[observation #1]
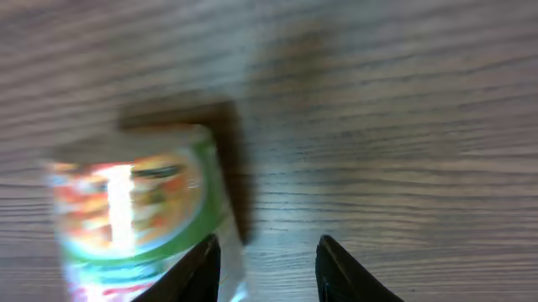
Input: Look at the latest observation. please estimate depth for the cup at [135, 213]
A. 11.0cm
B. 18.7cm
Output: A. 11.0cm
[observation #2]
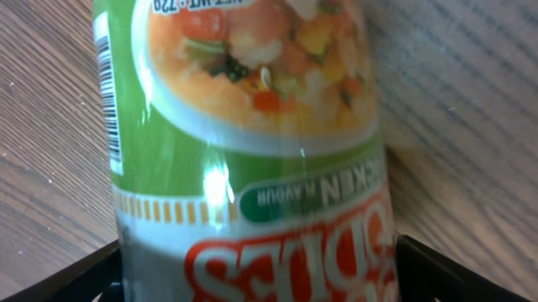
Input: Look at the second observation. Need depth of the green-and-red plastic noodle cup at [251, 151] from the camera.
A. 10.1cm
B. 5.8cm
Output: B. 5.8cm
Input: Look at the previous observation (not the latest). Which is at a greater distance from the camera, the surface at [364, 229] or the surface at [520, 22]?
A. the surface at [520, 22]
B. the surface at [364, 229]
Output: B. the surface at [364, 229]
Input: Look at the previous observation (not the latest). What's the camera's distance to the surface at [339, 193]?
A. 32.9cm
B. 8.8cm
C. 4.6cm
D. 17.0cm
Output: D. 17.0cm
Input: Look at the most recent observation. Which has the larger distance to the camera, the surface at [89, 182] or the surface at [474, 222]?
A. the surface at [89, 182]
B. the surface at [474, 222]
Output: A. the surface at [89, 182]
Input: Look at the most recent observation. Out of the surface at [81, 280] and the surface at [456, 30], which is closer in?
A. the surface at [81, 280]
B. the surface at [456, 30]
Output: A. the surface at [81, 280]
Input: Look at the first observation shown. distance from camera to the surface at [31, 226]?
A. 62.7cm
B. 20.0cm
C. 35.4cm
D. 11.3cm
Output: B. 20.0cm
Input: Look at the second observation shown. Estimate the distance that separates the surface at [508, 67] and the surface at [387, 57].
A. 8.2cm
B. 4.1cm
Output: B. 4.1cm
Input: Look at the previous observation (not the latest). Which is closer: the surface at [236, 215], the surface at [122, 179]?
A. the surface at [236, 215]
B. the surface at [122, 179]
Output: B. the surface at [122, 179]
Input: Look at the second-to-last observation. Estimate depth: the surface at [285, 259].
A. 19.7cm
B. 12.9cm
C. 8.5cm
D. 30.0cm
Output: A. 19.7cm
